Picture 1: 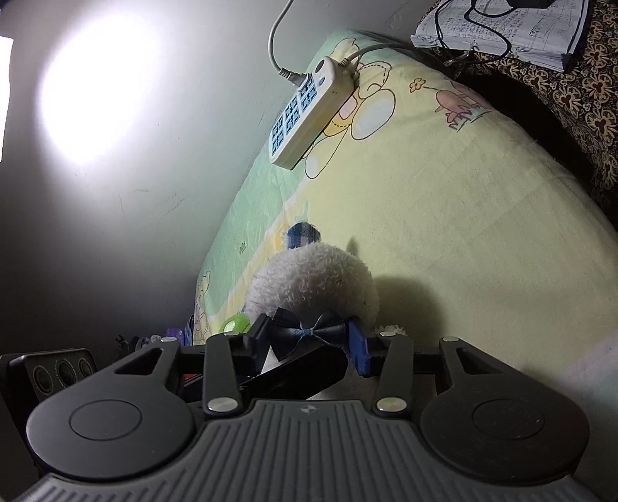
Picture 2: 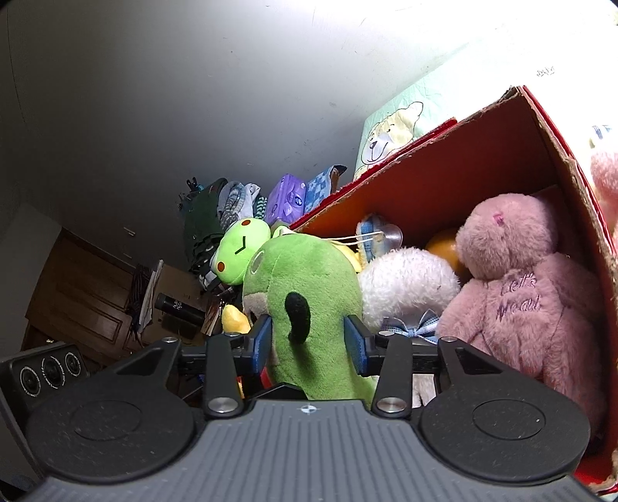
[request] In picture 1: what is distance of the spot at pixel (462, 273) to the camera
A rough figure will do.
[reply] 15 centimeters
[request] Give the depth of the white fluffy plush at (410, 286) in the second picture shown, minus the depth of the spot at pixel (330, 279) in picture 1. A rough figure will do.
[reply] 3 centimeters
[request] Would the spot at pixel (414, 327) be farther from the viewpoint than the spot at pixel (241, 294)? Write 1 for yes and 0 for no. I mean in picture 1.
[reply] 0
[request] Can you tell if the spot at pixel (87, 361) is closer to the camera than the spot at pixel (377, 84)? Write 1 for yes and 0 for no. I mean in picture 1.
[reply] 1
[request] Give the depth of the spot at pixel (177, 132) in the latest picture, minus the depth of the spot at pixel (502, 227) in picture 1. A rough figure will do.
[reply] 62 centimeters
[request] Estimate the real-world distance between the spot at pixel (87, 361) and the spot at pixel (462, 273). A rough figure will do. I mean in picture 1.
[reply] 26 centimeters
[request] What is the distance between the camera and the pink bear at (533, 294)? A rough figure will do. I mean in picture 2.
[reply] 11 centimeters
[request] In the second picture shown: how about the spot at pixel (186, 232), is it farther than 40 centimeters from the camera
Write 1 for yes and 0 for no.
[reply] 1
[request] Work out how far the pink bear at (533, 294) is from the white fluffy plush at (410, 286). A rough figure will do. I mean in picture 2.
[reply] 7 centimeters
